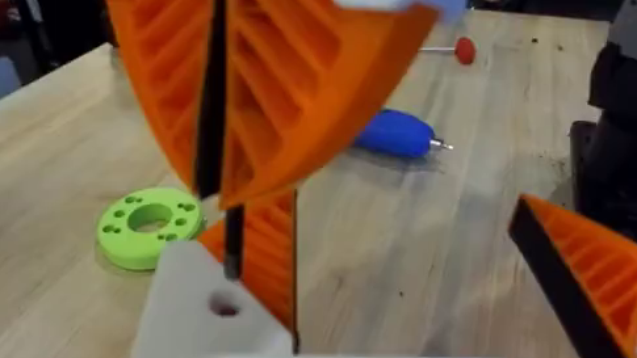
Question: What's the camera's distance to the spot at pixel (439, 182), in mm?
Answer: Approx. 478 millimeters

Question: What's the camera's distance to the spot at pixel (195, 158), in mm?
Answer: Approx. 132 millimeters

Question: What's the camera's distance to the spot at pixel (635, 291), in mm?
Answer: Approx. 157 millimeters

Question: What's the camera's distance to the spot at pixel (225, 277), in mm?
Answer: Approx. 113 millimeters

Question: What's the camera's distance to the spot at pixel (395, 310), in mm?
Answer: Approx. 353 millimeters

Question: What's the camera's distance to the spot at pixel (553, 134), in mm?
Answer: Approx. 552 millimeters

